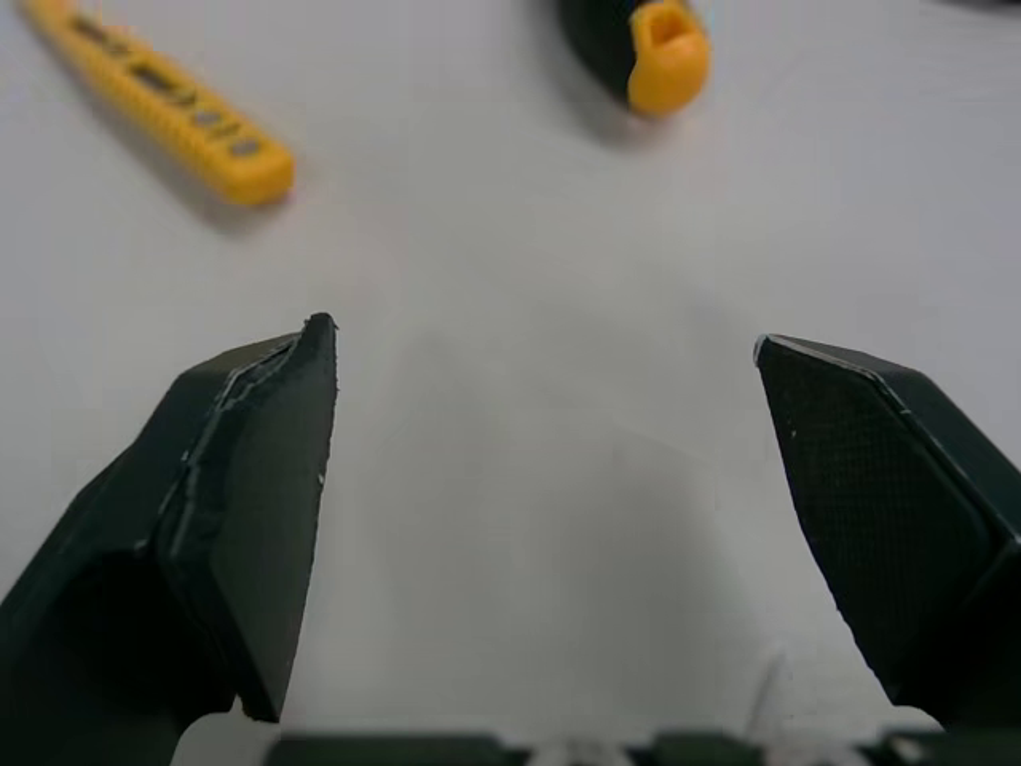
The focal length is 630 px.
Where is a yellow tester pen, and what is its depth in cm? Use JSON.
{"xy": [249, 168], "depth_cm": 13.1}
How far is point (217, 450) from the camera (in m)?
0.06
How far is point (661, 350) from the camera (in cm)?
11.8
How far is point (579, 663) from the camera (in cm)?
9.6
